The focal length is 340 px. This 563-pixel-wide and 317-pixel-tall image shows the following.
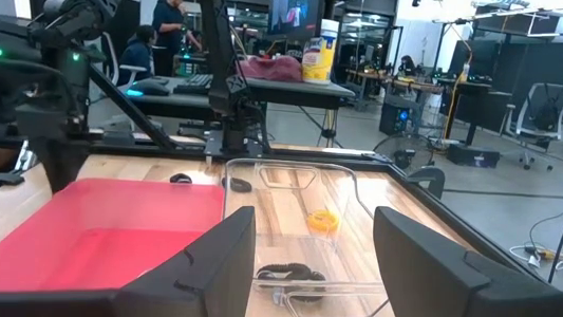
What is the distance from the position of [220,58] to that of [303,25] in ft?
1.667

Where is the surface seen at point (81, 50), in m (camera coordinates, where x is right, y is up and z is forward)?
(-0.274, 0.149, 0.470)

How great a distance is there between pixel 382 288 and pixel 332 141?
1143 millimetres

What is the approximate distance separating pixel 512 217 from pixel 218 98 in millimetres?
2973

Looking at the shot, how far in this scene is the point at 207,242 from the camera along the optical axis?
0.077m

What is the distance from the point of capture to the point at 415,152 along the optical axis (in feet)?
9.539

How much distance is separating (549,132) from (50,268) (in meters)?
4.833

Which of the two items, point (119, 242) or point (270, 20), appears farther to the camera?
point (270, 20)

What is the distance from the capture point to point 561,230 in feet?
8.611

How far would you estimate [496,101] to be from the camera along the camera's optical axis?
383.3cm

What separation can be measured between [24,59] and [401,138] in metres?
3.068

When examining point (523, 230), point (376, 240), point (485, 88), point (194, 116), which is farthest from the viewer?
point (485, 88)

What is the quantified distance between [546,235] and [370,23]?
382.2cm

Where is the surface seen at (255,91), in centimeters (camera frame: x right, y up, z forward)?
(-8.1, 20.7, 105.9)

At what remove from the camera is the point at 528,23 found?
14.998 ft

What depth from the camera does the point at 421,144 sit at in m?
3.264

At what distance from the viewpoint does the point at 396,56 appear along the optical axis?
16.743ft

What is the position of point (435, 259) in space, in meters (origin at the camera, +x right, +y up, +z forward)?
(0.032, -0.021, 0.070)

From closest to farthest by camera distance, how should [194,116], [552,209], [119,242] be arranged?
[119,242]
[194,116]
[552,209]

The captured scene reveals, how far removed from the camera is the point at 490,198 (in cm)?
313.2

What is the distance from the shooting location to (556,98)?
149.07 inches

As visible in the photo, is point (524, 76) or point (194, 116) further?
point (524, 76)
